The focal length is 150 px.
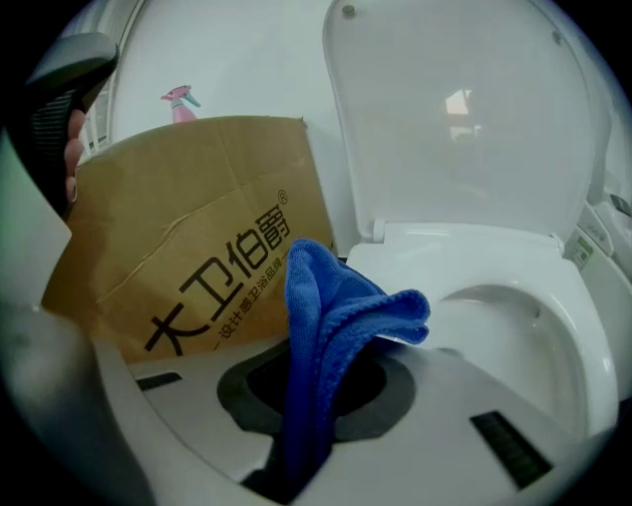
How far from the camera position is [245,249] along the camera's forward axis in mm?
260

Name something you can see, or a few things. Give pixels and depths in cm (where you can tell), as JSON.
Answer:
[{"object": "folded blue cloth", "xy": [331, 337], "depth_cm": 7.6}, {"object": "seat", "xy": [515, 297]}]

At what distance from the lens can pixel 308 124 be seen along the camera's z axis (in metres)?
0.402

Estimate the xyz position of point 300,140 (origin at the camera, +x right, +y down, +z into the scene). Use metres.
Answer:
(-0.049, -0.347, 0.399)

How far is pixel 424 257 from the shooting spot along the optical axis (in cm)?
14.8

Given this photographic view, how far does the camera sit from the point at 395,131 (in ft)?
0.414

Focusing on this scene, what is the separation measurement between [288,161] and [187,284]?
0.356 m

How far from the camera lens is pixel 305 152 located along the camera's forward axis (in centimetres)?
42.9

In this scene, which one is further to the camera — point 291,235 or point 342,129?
point 291,235

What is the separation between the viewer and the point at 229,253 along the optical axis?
0.231m

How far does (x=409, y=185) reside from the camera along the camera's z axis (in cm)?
15.4

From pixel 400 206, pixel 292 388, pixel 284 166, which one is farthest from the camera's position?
pixel 284 166

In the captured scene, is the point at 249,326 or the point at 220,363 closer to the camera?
the point at 220,363

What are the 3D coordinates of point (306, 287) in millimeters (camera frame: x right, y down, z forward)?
(-6, 22, 91)

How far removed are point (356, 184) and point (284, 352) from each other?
0.623 feet

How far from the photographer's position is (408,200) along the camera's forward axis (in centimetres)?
16.4

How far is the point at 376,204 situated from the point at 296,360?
19.1cm

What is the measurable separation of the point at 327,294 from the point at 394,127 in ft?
0.608
